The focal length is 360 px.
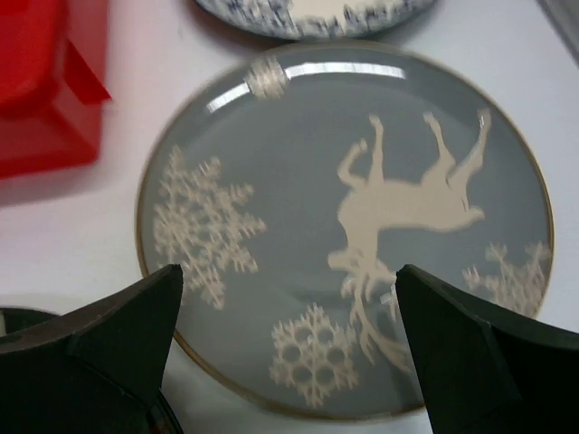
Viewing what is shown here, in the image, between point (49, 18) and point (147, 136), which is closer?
point (49, 18)

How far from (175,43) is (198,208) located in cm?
14.5

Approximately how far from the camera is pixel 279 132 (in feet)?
0.704

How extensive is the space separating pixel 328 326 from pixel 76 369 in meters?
0.115

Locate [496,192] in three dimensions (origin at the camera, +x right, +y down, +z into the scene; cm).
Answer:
(10.9, -1.6, 19.3)

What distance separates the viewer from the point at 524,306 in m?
0.165

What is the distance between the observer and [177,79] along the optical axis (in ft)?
0.808

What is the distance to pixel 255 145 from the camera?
0.211m

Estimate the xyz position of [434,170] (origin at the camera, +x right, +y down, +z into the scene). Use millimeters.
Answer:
(79, -29, 202)

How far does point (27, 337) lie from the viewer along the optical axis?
0.253 ft

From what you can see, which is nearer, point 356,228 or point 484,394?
point 484,394

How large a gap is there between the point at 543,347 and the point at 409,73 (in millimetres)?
193

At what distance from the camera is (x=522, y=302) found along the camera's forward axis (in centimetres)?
16.6

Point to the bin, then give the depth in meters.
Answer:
(45, 81), 0.155 meters

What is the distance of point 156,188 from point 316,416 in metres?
0.137

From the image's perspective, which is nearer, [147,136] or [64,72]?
[64,72]

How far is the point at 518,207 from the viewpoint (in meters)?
0.187

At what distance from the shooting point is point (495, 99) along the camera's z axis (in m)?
0.231
